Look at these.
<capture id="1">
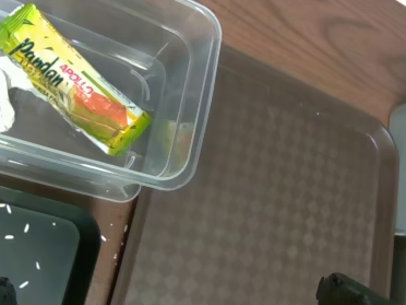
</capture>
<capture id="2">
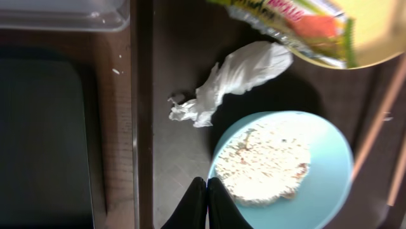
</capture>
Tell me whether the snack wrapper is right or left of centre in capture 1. left
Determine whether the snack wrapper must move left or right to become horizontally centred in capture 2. left
